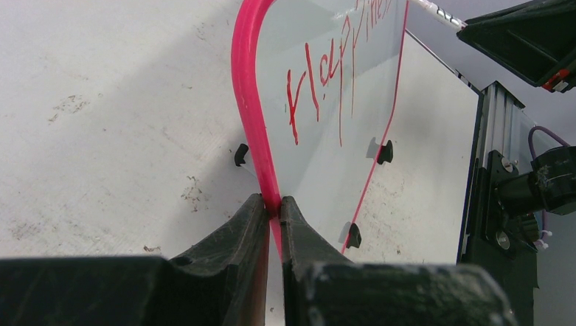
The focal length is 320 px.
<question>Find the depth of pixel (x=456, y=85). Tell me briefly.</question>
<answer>Around 0.640 m.</answer>
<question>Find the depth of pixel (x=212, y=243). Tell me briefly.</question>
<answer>Around 0.088 m.</answer>
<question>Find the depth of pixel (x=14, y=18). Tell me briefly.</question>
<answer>Around 0.303 m.</answer>
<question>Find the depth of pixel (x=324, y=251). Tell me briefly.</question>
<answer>Around 0.082 m.</answer>
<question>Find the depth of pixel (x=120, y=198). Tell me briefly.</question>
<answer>Around 0.283 m.</answer>
